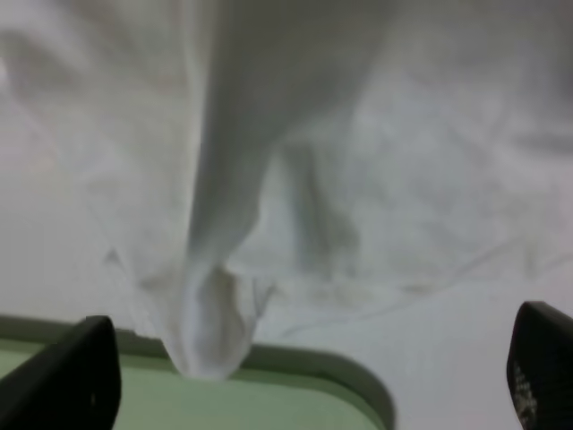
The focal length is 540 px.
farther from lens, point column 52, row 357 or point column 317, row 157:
point column 317, row 157
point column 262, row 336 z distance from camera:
24.9 centimetres
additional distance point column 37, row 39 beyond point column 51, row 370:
9.3 centimetres
